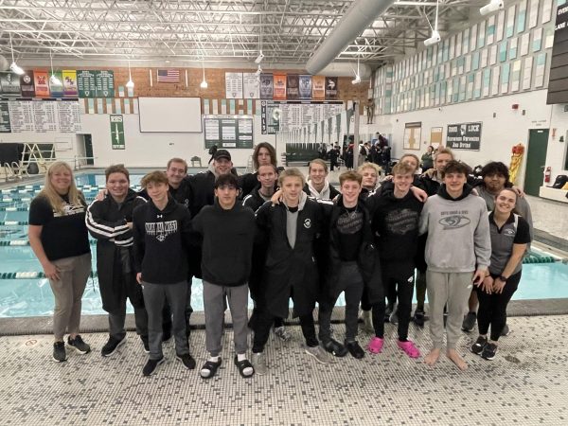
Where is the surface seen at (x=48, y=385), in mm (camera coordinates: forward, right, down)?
(2336, -1471, 1080)

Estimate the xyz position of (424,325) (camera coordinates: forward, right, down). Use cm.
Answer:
(312, 117, 94)

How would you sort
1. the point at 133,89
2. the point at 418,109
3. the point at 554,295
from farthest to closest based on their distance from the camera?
1. the point at 133,89
2. the point at 418,109
3. the point at 554,295

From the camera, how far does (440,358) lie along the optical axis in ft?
8.71

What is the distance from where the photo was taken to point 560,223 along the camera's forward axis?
6691mm

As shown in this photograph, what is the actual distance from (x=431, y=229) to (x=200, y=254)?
5.30 feet

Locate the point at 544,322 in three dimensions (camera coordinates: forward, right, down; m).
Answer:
(3.17, 2.22, 0.93)

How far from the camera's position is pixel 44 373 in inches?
96.7

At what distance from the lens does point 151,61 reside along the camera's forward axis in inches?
705

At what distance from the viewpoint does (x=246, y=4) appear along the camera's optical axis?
11891 millimetres

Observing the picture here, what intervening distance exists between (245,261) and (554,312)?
2859 mm

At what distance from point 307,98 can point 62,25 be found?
1051cm

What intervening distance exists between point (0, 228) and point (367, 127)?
1507 cm

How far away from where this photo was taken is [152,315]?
8.13 ft

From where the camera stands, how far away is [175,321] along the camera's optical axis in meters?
2.55

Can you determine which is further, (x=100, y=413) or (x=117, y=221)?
(x=117, y=221)

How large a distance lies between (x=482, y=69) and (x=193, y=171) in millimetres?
11772

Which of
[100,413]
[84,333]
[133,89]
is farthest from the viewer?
[133,89]

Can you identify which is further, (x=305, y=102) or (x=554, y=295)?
(x=305, y=102)

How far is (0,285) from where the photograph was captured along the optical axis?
5.29m

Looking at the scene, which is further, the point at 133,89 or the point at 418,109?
the point at 133,89

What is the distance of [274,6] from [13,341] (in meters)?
12.2

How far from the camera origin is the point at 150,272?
7.89ft
